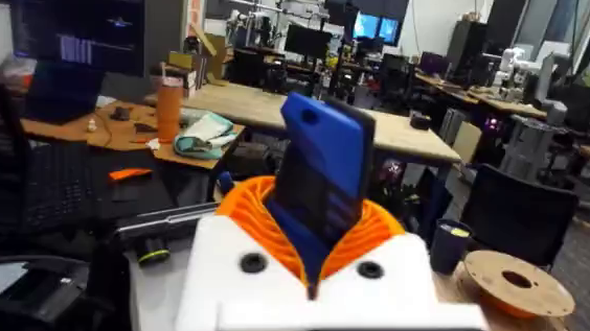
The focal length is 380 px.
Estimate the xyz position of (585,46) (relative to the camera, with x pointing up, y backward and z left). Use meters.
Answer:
(1.457, -4.595, -3.539)

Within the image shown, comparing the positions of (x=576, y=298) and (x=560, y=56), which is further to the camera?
(x=560, y=56)

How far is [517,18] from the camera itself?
18.134 feet

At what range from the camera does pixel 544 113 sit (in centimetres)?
344.2

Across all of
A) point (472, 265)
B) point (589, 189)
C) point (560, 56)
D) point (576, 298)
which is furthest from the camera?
point (589, 189)

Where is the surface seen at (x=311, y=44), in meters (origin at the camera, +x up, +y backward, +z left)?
(1.389, -4.359, -0.185)

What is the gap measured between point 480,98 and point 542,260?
9.836 feet

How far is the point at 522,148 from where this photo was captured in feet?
11.050

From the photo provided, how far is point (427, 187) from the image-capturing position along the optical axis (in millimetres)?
2402

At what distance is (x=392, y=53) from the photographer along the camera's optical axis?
611.3 cm

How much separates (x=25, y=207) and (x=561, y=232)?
188.9 centimetres

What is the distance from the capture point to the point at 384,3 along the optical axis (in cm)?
594.6

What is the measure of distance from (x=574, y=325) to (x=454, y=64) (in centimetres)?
444.7

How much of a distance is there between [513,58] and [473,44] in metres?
1.327

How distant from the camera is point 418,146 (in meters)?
2.210

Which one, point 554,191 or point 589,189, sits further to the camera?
point 589,189

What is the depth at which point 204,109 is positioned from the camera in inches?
84.21

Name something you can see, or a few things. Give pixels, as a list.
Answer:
- blue screwdriver (321, 178)
